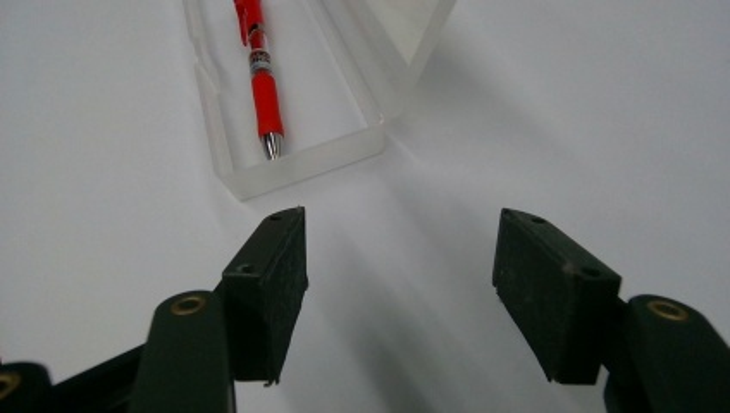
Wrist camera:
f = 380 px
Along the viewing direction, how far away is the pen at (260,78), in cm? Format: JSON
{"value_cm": 18}
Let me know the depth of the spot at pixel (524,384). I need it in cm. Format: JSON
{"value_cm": 12}
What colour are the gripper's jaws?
Black or very dark
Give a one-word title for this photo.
Gripper
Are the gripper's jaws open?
Yes, they're apart
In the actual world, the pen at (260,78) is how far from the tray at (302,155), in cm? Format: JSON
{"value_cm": 6}
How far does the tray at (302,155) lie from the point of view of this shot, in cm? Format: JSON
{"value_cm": 15}
